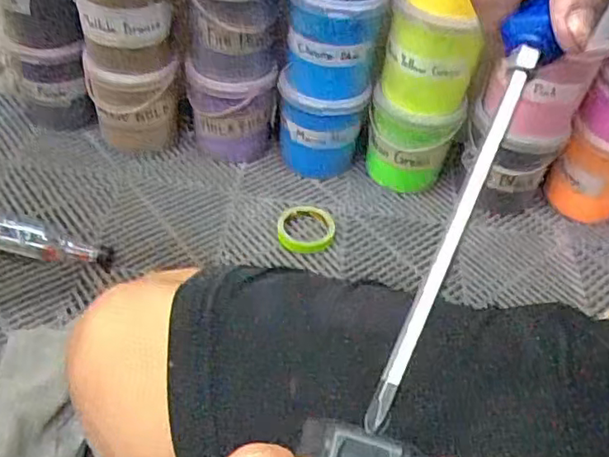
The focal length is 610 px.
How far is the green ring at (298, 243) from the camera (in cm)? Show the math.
Edges: (276, 229), (336, 229)
Actual span ≈ 9.9 cm
Span in pixels = 336 − 276 = 60 px
Distance = focal length × actual span / span in pixels = 610 × 9.9 / 60 = 100.7 cm
